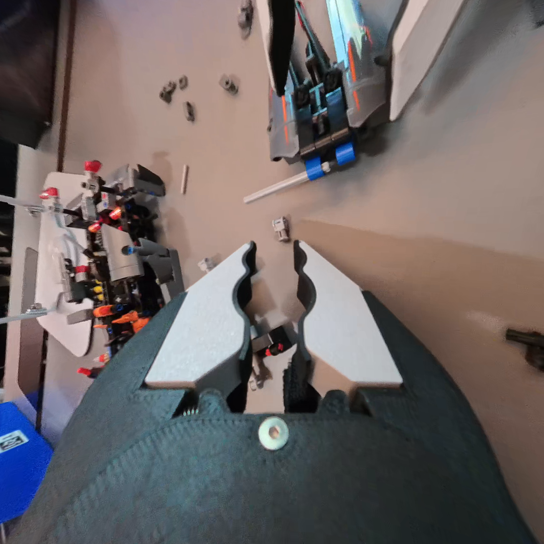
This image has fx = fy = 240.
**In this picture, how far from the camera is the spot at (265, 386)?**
About 17.3 cm from the camera.

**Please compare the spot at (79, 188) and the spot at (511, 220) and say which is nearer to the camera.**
the spot at (511, 220)

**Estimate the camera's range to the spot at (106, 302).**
Roughly 21.5 cm from the viewpoint.

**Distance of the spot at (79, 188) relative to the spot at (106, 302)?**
Estimated: 18.1 cm.

